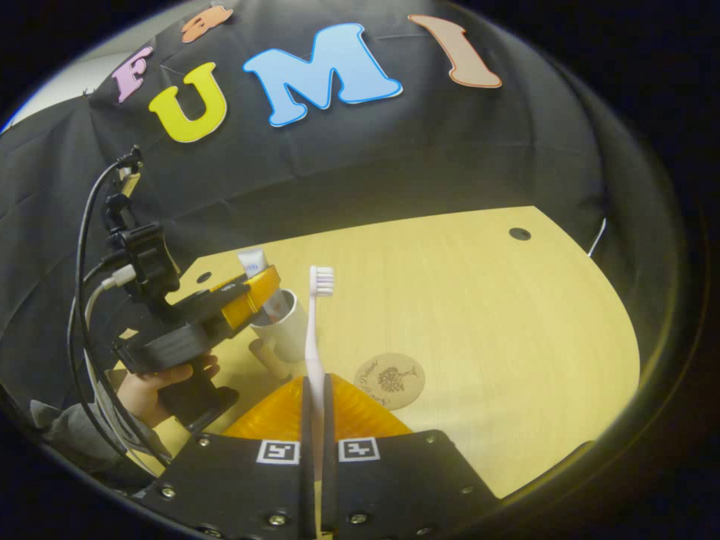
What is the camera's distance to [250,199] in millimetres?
620

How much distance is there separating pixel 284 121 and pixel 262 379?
0.640 meters

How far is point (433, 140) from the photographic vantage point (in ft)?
1.540

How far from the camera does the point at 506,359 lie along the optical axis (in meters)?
0.283

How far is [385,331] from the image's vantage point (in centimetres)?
37.0

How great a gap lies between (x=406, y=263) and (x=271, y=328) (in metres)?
0.318

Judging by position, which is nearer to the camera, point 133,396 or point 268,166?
point 133,396

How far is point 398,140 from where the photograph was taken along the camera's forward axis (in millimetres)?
483

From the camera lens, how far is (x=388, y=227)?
2.083 feet

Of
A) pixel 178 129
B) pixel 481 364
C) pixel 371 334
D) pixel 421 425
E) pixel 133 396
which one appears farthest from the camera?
pixel 178 129

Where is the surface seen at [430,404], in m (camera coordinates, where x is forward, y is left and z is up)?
(0.255, -0.100, -0.190)

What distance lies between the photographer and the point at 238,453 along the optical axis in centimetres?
5.5

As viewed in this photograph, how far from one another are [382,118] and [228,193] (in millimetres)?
493

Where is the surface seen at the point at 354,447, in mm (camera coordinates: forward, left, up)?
(69, -2, -76)

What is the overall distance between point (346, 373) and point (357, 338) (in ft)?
0.224

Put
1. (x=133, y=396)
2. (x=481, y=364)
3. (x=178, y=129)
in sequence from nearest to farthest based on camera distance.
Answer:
1. (x=133, y=396)
2. (x=481, y=364)
3. (x=178, y=129)

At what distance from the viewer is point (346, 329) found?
0.383 meters

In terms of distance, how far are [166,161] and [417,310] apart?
0.858 meters

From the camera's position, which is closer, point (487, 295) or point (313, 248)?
point (487, 295)

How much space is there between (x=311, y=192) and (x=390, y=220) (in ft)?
0.741

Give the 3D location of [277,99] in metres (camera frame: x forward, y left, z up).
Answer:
(0.432, 0.174, 0.488)

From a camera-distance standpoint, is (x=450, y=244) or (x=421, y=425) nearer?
(x=421, y=425)

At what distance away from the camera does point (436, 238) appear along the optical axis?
1.812 feet
